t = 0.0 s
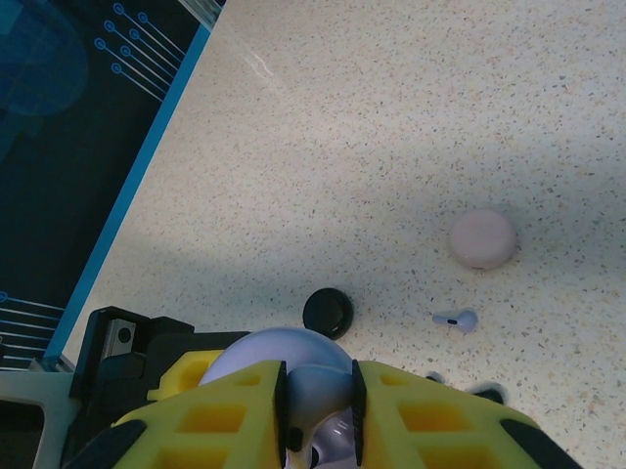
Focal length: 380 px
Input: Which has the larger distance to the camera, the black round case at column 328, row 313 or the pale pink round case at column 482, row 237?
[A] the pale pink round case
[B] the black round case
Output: B
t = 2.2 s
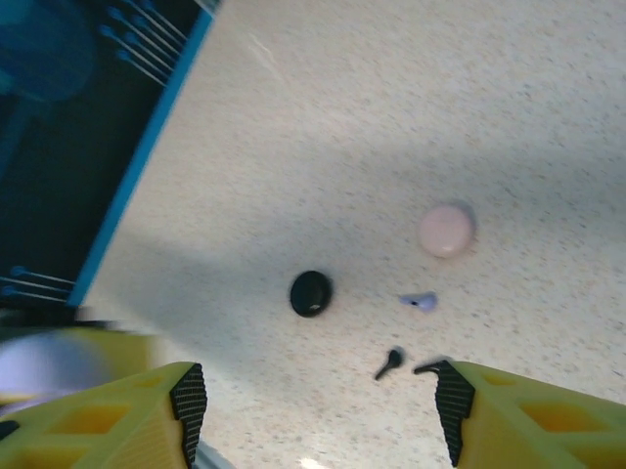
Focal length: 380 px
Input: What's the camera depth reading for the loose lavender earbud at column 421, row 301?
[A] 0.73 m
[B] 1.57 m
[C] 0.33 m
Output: C
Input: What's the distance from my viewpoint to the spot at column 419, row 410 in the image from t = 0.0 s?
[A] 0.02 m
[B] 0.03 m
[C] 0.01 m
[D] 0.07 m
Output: D
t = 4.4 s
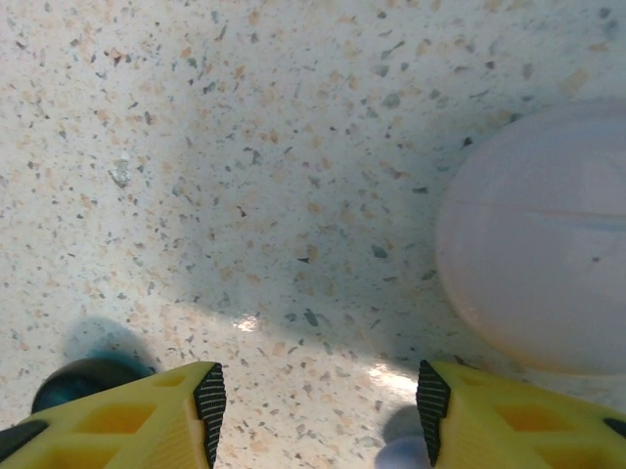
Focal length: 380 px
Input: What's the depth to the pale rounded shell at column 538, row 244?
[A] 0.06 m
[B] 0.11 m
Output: A
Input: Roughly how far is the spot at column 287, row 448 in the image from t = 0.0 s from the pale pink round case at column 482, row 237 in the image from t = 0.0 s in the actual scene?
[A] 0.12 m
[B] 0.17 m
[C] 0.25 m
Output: C
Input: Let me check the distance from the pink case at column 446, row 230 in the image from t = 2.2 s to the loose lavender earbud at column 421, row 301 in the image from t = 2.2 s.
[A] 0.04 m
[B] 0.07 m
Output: B
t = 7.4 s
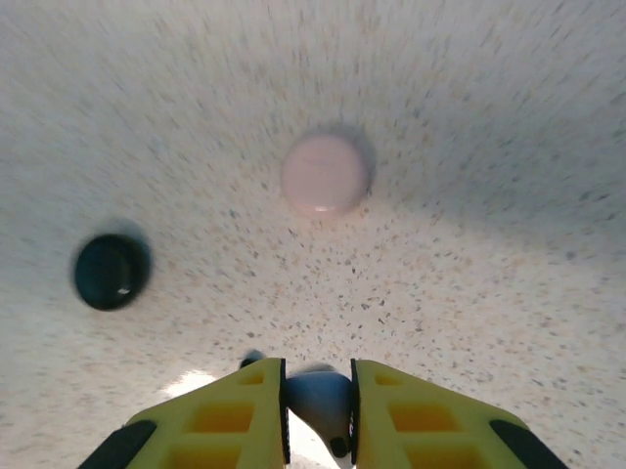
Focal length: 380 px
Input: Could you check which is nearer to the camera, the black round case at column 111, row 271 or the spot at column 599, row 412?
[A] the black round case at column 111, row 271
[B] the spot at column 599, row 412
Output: B
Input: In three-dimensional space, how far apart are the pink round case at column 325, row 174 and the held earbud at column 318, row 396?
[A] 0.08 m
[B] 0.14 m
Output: B
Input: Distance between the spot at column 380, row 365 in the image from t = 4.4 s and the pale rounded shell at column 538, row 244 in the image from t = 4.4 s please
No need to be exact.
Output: 0.05 m
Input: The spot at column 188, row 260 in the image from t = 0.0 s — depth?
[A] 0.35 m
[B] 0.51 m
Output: B
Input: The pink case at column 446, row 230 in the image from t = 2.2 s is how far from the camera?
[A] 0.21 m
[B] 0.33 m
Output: B
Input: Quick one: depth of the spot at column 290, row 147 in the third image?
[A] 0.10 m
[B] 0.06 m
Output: A
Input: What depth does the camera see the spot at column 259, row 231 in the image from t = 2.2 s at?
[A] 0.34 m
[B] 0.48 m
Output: B
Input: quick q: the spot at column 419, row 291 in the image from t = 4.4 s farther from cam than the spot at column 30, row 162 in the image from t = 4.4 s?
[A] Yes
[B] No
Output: B
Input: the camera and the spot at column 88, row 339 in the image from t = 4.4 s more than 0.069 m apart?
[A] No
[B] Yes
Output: B
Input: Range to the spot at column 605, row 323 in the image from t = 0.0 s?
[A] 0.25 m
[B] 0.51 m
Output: A
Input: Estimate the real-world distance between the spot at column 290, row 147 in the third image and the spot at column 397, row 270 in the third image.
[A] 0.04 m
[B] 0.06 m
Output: A
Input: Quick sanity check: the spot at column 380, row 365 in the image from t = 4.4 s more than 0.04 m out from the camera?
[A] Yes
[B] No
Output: A
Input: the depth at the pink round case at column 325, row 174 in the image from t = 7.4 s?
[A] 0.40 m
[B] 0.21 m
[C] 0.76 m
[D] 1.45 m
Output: B
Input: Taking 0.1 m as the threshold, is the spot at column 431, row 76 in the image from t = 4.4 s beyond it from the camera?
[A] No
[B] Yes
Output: A
